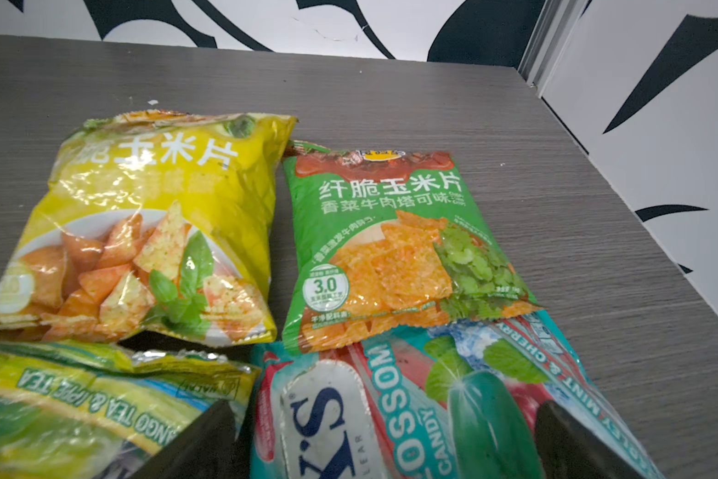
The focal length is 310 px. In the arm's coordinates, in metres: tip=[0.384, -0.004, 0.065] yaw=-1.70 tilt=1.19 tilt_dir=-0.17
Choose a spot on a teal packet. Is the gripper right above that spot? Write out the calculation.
Teal packet: pixel (395, 436)
Spot straight below the gripper: (379, 431)
Error right in the picture ≈ 0.005 m
Error up in the picture ≈ -0.001 m
Picture right, in the arm's axes = (cos(yaw), sin(yaw)) = (cos(-1.70), sin(-1.70)) = (-0.129, -0.992)
Picture up, in the arm's axes = (-sin(yaw), cos(yaw)) = (0.992, -0.129)
Move = error right × picture right + error up × picture up = 0.005 × (-0.129, -0.992) + (-0.001) × (0.992, -0.129) = (-0.002, -0.005) m
Goal = tip + move = (0.384, -0.004) + (-0.002, -0.005) = (0.382, -0.009) m
Distance to move = √((-0.002)² + (-0.005)²) = 0.005 m
Lined up (within 0.02 m)? 0.005 < 0.02, so yes
